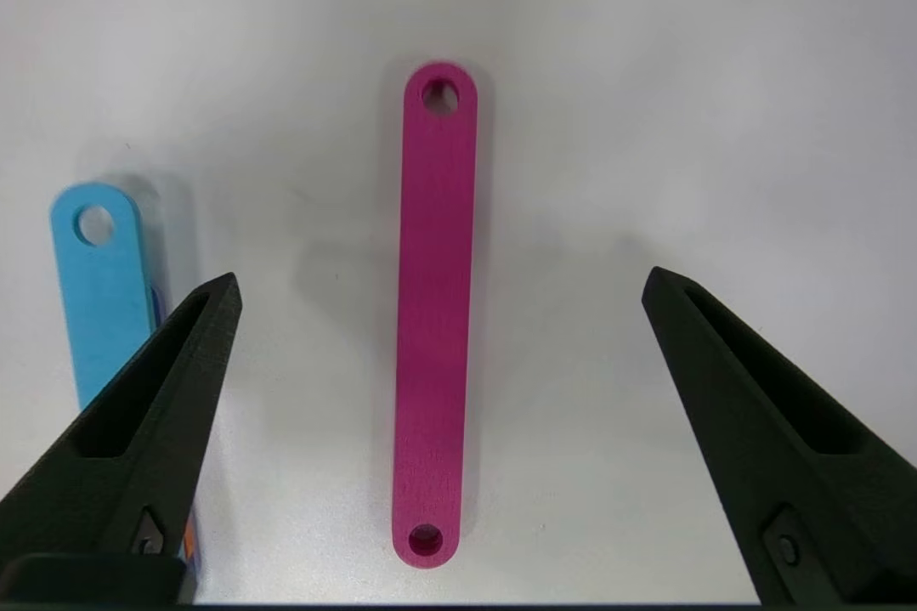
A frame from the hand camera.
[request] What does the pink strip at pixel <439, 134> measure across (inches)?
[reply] Maybe 0.7 in.
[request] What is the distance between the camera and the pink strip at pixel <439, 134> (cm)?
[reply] I'd estimate 13.2 cm.
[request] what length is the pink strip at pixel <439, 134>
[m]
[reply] I'd say 0.128 m.
